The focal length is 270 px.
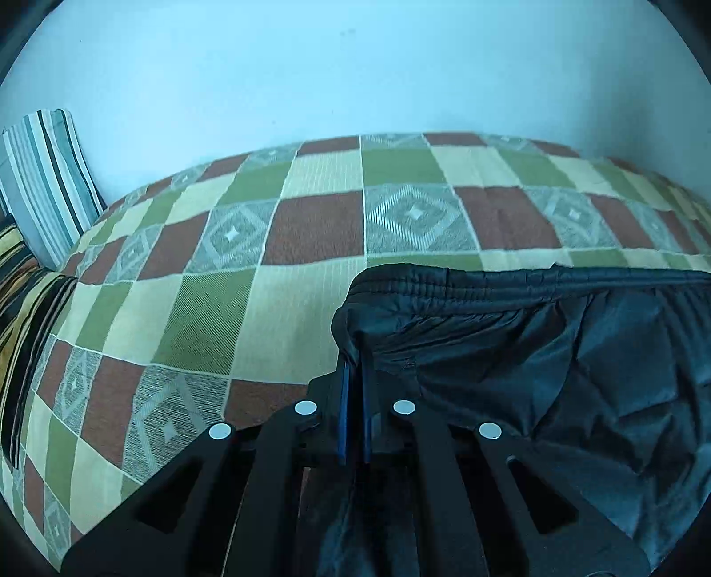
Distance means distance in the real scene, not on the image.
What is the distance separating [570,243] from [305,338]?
0.27 m

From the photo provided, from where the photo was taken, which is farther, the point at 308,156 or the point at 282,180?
the point at 308,156

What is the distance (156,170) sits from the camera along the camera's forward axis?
479 mm

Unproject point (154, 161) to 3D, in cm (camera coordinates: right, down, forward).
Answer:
(-47.0, -29.4, 46.3)

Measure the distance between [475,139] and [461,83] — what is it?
107mm

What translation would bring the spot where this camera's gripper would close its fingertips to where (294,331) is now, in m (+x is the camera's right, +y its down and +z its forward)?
(-0.045, -0.002, 0.065)

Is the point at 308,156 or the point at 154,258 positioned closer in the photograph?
the point at 154,258

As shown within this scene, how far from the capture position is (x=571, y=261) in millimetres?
198

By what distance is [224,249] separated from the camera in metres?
0.27

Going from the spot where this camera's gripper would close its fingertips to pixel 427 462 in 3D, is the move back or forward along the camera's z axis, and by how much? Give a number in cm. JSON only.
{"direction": "back", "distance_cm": 7.8}

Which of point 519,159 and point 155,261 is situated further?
point 519,159

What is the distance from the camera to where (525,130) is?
1.217 feet

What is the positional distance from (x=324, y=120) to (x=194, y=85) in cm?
27.6

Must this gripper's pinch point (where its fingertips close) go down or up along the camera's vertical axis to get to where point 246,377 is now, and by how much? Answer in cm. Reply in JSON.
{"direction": "down", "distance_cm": 3.0}

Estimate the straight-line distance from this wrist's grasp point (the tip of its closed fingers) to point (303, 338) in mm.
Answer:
71

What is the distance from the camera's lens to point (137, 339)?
0.21m

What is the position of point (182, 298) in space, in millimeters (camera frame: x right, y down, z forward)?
(-173, 11, 234)

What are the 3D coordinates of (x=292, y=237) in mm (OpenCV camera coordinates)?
(-62, -48, 259)

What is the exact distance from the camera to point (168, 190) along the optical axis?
415 millimetres

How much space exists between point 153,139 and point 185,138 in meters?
0.10

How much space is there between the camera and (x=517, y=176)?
28.6cm

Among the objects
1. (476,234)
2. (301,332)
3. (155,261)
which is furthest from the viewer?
(155,261)

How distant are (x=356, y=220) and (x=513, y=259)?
0.15 m

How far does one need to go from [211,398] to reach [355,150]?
0.35 metres

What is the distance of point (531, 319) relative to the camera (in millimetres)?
158

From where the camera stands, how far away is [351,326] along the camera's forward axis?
0.380 feet

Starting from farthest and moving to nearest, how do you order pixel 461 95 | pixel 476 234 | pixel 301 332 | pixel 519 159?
1. pixel 461 95
2. pixel 519 159
3. pixel 476 234
4. pixel 301 332
